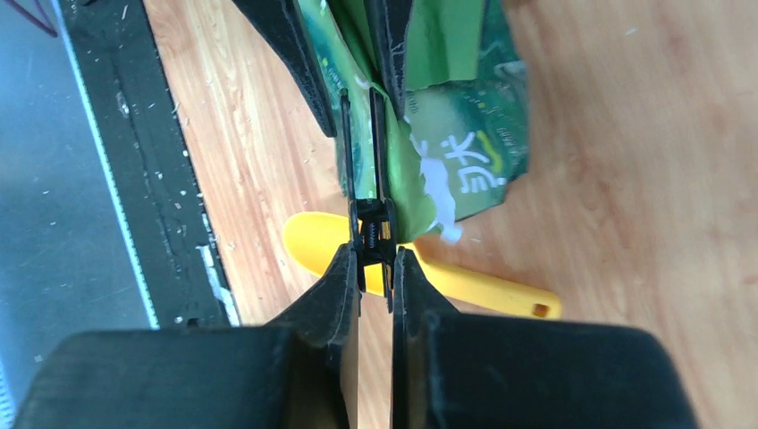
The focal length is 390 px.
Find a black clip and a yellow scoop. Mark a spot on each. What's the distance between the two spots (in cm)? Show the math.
Black clip: pixel (372, 210), depth ~ 13.8 cm
Yellow scoop: pixel (316, 231), depth ~ 32.2 cm
Offset across the image ~ 5.1 cm
Depth offset = 32.2 - 13.8 = 18.4 cm
Total distance = sqrt(offset across the image**2 + depth offset**2) = sqrt(5.1**2 + 18.4**2) = 19.1 cm
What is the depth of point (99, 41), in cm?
44.7
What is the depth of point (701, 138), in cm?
26.7
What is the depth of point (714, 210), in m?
0.269
